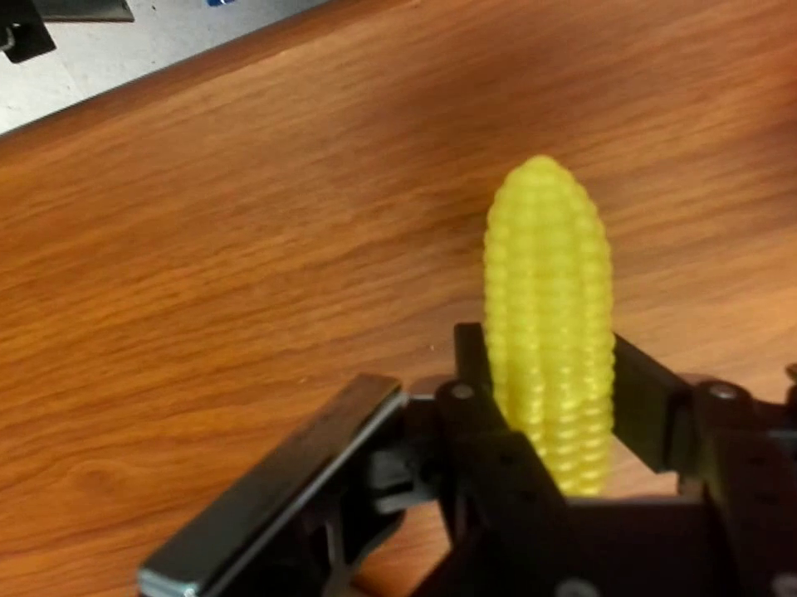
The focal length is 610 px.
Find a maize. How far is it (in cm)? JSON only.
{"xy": [546, 266], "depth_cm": 13.7}
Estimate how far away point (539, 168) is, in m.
0.138
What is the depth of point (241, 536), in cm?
8.6
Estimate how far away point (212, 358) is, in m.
0.213
